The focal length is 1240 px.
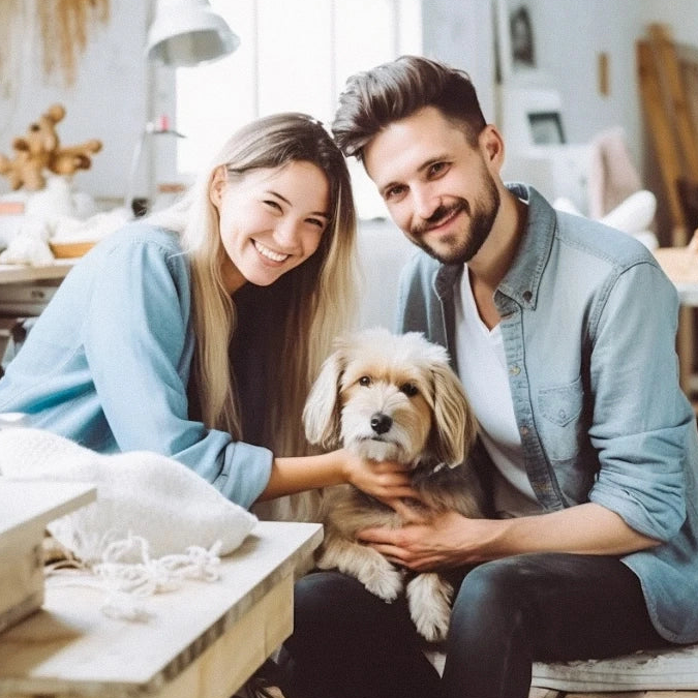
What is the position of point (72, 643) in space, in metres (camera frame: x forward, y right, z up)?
(0.94, -0.21, -0.22)

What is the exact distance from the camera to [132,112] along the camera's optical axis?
11.9 ft

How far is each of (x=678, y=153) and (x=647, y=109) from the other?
1.02 feet

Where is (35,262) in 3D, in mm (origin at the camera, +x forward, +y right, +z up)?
(2513, -637, 177)

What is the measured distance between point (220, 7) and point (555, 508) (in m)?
2.75

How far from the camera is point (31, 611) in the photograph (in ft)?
3.27

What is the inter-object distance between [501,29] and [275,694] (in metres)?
4.46

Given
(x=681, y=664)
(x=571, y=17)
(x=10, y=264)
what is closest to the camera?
(x=681, y=664)

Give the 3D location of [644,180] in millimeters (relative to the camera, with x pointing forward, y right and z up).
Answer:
(7118, 1694, 966)

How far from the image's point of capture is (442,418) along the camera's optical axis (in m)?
1.93

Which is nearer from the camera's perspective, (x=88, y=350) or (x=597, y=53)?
(x=88, y=350)

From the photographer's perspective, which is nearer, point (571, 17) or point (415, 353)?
point (415, 353)

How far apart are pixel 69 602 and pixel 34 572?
52 millimetres

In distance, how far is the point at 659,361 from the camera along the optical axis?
1.79m

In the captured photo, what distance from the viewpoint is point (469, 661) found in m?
1.53

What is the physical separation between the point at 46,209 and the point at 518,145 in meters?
3.24

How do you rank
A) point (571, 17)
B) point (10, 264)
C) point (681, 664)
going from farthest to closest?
1. point (571, 17)
2. point (10, 264)
3. point (681, 664)

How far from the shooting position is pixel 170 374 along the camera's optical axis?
5.47ft

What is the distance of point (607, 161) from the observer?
5260 millimetres

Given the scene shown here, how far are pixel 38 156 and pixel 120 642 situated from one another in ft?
7.08

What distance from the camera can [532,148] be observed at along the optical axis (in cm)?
559

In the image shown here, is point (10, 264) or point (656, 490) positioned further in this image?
point (10, 264)

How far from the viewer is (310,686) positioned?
1696 millimetres
